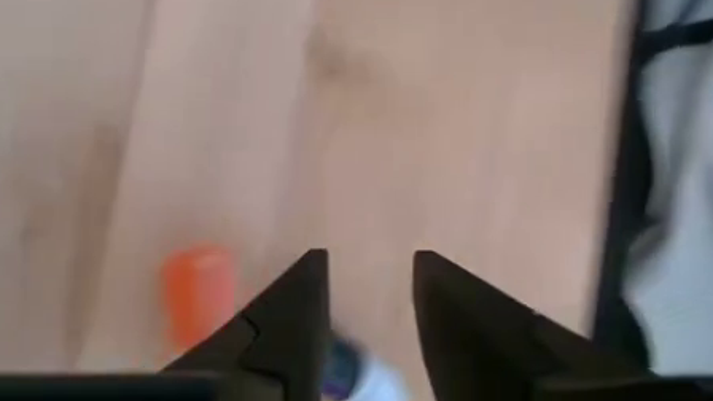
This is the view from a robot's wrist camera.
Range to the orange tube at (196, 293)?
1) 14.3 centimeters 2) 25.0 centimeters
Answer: 1
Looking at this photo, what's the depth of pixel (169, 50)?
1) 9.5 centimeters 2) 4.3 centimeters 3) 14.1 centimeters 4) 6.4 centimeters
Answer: 3
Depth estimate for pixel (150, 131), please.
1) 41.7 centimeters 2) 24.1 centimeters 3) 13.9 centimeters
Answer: 3
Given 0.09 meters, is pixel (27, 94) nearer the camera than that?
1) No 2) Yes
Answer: 1
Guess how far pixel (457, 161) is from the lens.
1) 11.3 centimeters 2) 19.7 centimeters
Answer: 2
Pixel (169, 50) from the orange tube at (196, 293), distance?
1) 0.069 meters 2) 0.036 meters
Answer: 1
